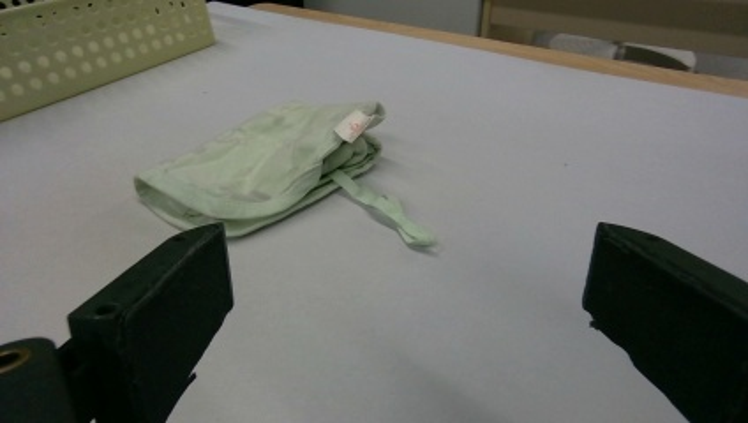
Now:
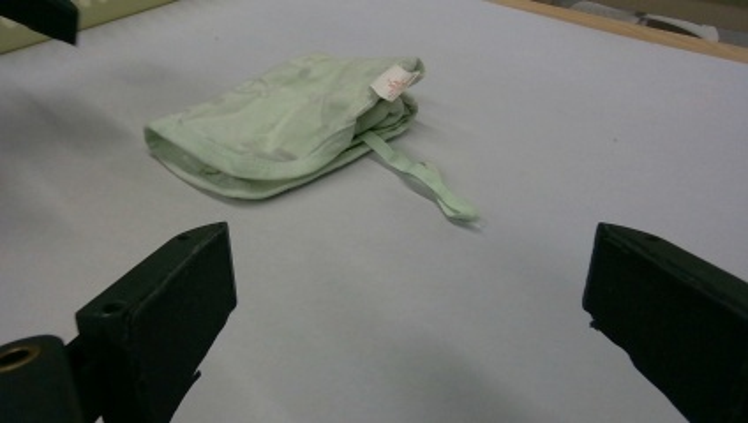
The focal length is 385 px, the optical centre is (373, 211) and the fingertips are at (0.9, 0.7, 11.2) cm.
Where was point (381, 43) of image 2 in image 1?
[354, 90]
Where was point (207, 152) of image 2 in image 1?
[189, 197]
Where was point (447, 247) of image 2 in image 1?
[406, 271]
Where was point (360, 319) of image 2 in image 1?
[324, 341]
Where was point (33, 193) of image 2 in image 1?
[31, 242]
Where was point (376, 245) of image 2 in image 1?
[341, 273]
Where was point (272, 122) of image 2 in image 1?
[249, 166]
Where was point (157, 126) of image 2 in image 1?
[146, 175]
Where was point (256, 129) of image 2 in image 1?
[234, 174]
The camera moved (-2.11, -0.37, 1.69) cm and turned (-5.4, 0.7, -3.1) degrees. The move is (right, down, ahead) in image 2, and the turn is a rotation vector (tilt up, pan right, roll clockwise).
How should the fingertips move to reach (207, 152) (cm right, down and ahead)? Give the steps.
Same point in image 1: (189, 197)
Lens distortion: small
Corrected for the turn = (189, 197) rotated by (5.4, -0.7, 3.1) degrees = (183, 150)
Shift in x = 183 − 207 = -24 px
Pixels from centre = 183 − 373 = -190 px
Depth = (focal length × move right − pixels from centre × move ahead) ÷ shift = (385 × (-2.11) − (-190) × 1.69) ÷ (-24) = (-812.35 − (-321.1)) ÷ (-24) = -491.25 ÷ (-24) = 20.5 cm
Right of the camera = (x − centre x) × depth ÷ focal length = (207 − 373) × 20.5 ÷ 385 = -8.8 cm
Down from the camera = (y − centre y) × depth ÷ focal length = (152 − 211) × 20.5 ÷ 385 = -3.1 cm
From the fingertips = (right, down, depth) − fingertips = (-8.8, -3.1, 20.5) − (0.9, 0.7, 11.2) = (-9.7, -3.8, 9.3) cm
Is that point where the fingertips would close? no
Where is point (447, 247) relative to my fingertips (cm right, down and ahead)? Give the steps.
Same point in image 1: (406, 271)
Lens distortion: small
Corrected for the turn = (406, 271) rotated by (5.4, -0.7, 3.1) degrees = (399, 236)
Shift in x = 399 − 447 = -48 px
Pixels from centre = 399 − 373 = 26 px
Depth = (focal length × move right − pixels from centre × move ahead) ÷ shift = (385 × (-2.11) − 26 × 1.69) ÷ (-48) = (-812.35 − 43.94) ÷ (-48) = -856.29 ÷ (-48) = 17.8 cm
Right of the camera = (x − centre x) × depth ÷ focal length = (447 − 373) × 17.8 ÷ 385 = 3.4 cm
Down from the camera = (y − centre y) × depth ÷ focal length = (247 − 211) × 17.8 ÷ 385 = 1.7 cm
From the fingertips = (right, down, depth) − fingertips = (3.4, 1.7, 17.8) − (0.9, 0.7, 11.2) = (2.5, 1.0, 6.6) cm
Is that point where the fingertips would close? no
